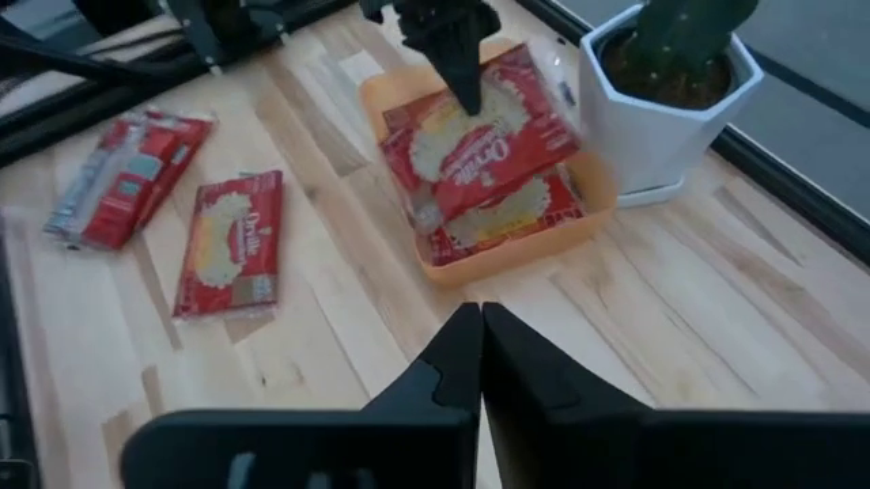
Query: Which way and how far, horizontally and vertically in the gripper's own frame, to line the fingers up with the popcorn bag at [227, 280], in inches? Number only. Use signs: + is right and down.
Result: (-9, 5)
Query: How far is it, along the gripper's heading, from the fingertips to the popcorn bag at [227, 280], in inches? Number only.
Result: 12
